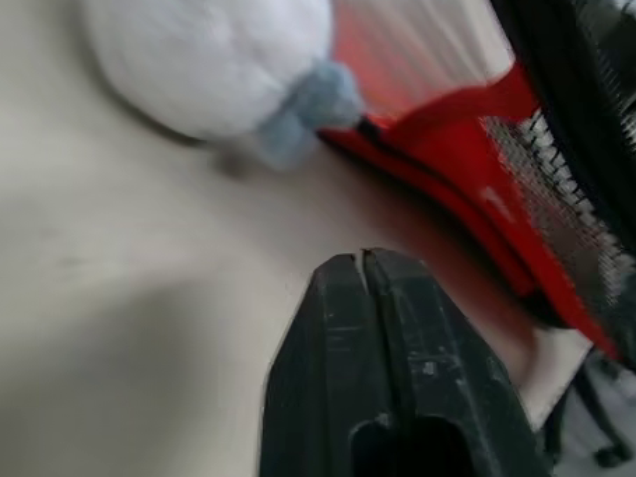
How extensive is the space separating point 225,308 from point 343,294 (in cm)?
7.7

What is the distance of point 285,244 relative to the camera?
0.580 feet

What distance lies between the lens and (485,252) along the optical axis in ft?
0.74

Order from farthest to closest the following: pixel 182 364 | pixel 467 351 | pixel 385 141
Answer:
1. pixel 385 141
2. pixel 182 364
3. pixel 467 351

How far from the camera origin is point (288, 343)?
0.238ft

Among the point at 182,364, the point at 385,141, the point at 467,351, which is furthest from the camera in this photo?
the point at 385,141

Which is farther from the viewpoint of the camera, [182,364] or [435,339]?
[182,364]

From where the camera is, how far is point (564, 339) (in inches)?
9.47

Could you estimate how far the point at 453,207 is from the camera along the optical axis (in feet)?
0.70

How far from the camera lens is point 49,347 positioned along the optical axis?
4.64 inches

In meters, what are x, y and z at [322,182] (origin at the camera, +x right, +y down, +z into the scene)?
(0.001, -0.021, 0.206)

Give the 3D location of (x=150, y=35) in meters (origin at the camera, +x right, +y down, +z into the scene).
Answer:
(-0.046, -0.056, 0.146)

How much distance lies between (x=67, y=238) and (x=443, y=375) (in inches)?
4.10

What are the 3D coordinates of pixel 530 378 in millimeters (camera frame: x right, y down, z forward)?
(78, 51, 205)

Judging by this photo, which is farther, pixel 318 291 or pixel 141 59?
pixel 141 59

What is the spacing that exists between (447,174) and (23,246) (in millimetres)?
143

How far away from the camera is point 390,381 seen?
0.07m

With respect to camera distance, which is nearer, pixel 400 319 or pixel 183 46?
pixel 400 319

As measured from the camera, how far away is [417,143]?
203 millimetres

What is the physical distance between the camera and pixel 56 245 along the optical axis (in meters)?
0.13

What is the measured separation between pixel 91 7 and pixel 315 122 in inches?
2.91

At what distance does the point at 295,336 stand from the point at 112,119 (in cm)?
12.0

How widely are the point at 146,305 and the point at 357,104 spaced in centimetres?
8.8
